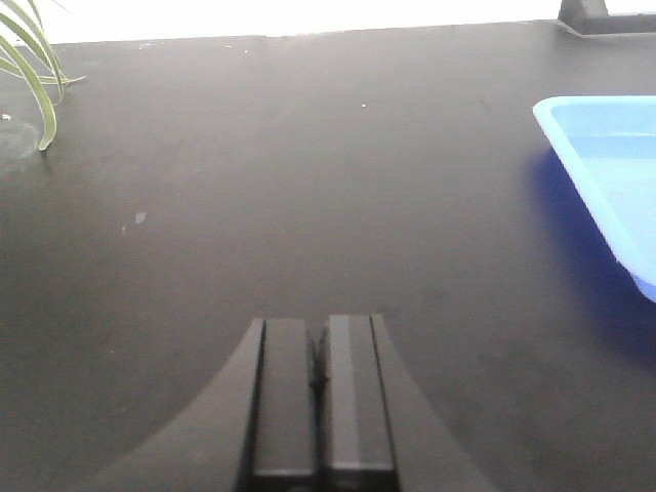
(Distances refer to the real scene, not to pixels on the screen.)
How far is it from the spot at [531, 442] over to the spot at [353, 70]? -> That's roughly 506 millimeters.
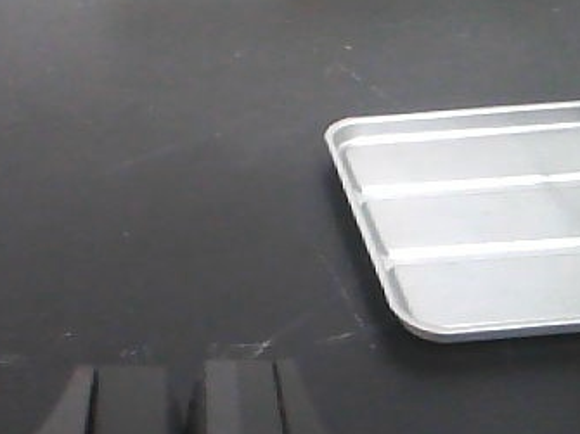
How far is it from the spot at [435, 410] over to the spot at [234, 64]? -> That's roughly 261 millimeters.
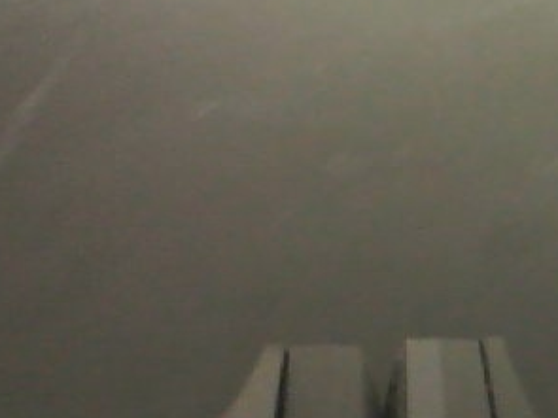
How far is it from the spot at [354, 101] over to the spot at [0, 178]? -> That's roughly 151 millimeters.
